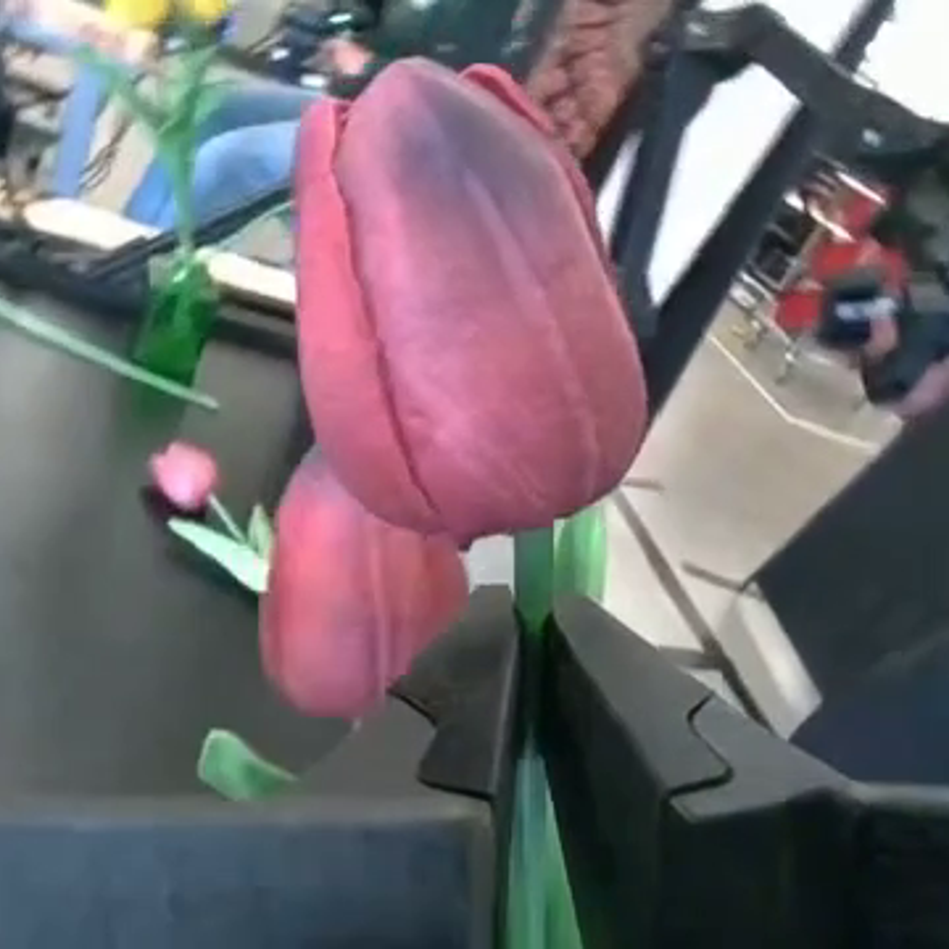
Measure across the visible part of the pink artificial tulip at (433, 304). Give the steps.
Actual span: about 3.4 cm
Opposite edges: (298, 343), (605, 256)
Apparent span = sqrt((605 - 298)^2 + (343 - 256)^2) = 319 px
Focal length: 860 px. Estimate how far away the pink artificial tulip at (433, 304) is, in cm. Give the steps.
Depth = focal length * actual span / apparent span = 860 * 3.4 / 319 = 9.2 cm
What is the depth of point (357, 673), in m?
0.124
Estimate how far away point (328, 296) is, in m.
0.089
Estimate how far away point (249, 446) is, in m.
0.657
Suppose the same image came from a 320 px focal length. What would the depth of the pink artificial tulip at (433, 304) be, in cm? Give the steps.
Depth = focal length * actual span / apparent span = 320 * 3.4 / 319 = 3.4 cm
